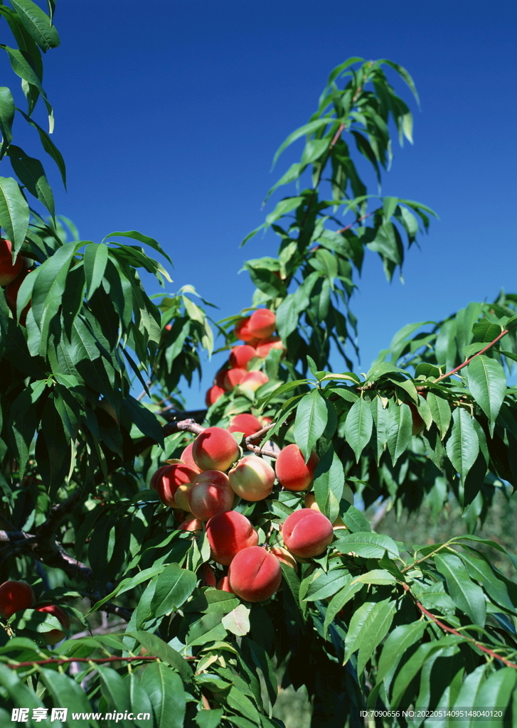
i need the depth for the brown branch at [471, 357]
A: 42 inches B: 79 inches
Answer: A: 42 inches
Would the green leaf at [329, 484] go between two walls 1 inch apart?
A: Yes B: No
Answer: B: No
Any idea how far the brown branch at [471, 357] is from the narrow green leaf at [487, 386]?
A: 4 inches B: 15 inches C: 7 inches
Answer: A: 4 inches
